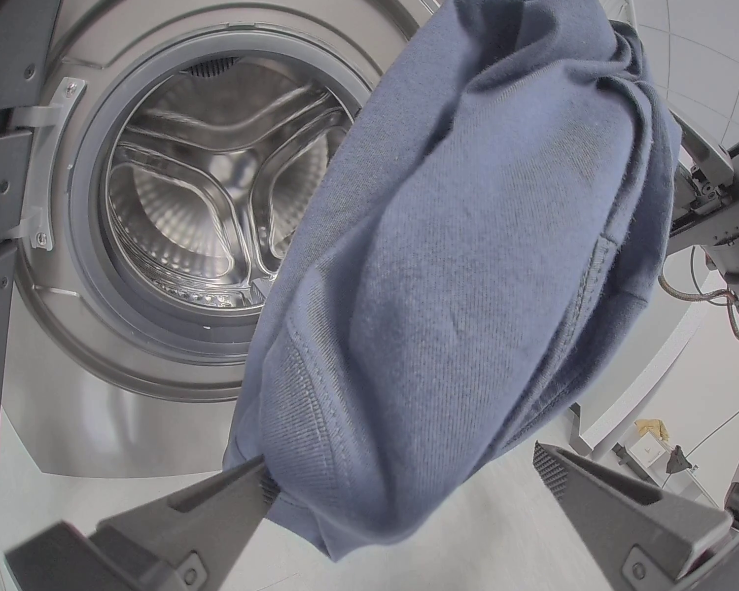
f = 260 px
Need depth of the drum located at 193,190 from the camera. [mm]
405mm.
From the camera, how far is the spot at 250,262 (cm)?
53.9cm.
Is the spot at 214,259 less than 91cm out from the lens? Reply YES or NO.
YES.
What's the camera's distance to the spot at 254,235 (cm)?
50.7cm.
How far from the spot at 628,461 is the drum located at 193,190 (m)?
3.089m.
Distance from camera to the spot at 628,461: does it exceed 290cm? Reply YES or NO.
NO.
